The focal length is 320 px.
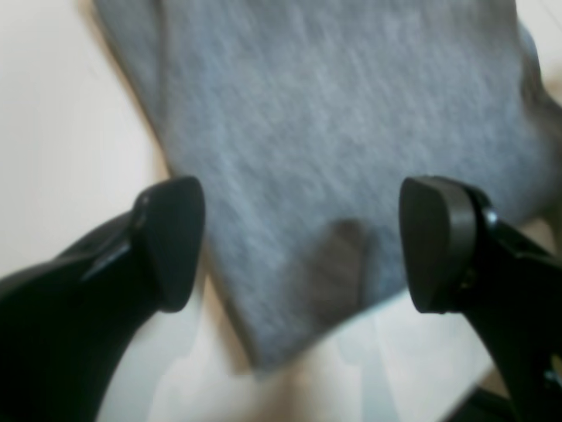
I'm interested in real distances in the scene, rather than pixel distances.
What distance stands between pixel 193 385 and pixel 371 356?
0.274 feet

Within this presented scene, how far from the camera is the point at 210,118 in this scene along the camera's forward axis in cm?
14.8

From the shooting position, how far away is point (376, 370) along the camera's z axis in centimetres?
15.2

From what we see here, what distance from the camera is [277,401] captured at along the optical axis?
0.145m

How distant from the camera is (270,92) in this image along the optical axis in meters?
0.155

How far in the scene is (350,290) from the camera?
155 millimetres

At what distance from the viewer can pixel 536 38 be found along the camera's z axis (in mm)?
204

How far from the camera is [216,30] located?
0.150 m

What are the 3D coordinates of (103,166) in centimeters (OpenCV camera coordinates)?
(-8.0, -2.0, 15.2)

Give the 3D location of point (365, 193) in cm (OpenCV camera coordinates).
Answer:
(4.4, -0.9, 16.0)

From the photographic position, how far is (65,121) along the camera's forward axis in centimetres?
15.5

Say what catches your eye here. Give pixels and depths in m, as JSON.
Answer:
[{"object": "t-shirt", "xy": [326, 117], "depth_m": 0.161}]

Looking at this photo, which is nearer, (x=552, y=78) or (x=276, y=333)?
(x=276, y=333)

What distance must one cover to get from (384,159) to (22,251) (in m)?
0.170

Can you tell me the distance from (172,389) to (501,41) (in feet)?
0.847

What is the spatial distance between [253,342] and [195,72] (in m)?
0.124
